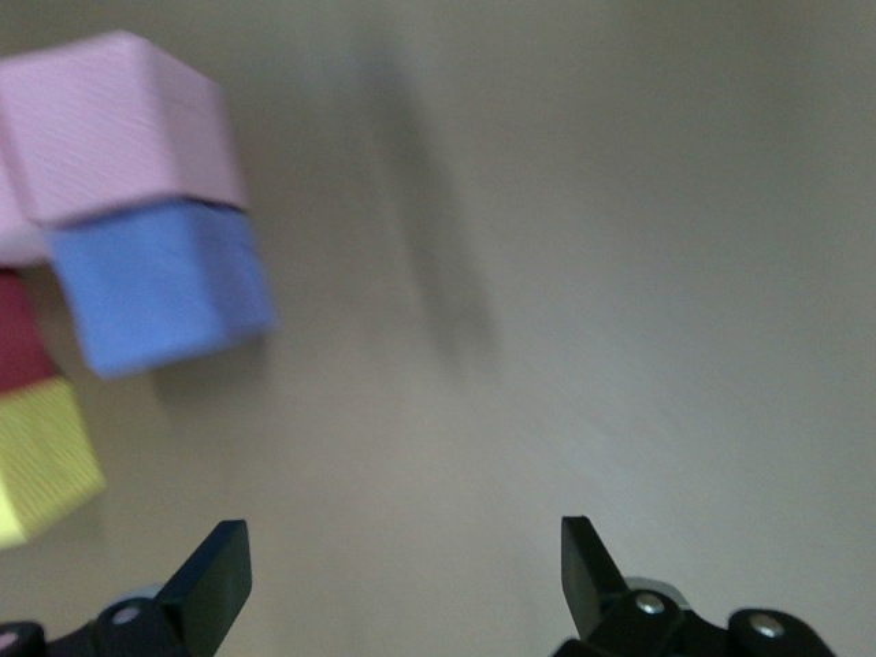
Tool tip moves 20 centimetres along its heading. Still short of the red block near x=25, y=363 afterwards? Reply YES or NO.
NO
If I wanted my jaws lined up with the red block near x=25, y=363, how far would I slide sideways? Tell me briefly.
Should be 19.6 centimetres to the left.
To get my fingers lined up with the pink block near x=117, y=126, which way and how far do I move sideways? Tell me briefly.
Something like 11.3 centimetres to the left.
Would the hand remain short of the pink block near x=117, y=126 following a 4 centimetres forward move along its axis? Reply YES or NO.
YES
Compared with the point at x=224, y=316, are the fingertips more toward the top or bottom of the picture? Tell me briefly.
The fingertips are closer to the bottom edge than the point at x=224, y=316.
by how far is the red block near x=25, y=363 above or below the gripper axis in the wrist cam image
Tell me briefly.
3.2 centimetres up.
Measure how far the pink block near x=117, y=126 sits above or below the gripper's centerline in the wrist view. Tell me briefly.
A correction of 13.3 centimetres up.
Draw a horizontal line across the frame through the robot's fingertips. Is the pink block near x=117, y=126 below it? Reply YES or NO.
NO.
